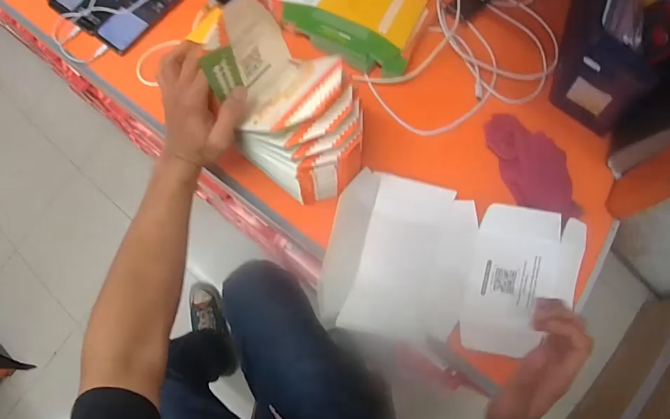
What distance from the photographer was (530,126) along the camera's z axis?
533 mm

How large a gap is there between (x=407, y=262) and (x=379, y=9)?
34.1 cm

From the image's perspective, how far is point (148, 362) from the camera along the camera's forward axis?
1.076 ft

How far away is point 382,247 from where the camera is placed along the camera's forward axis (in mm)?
504

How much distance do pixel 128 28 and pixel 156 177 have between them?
0.994 ft

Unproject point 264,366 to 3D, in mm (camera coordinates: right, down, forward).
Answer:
(-96, 235, 606)

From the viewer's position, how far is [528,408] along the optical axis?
0.312 meters

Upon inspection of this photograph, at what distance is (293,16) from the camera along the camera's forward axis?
547 millimetres

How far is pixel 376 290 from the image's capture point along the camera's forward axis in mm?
494

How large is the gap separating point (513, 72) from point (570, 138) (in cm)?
12.6

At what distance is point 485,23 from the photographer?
0.589 meters

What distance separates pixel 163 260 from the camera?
38.9 centimetres

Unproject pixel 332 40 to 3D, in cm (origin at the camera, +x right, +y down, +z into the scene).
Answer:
(0.3, -22.3, 54.3)

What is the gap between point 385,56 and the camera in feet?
1.791

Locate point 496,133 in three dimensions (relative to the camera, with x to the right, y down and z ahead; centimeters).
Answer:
(21.6, -9.4, 53.6)
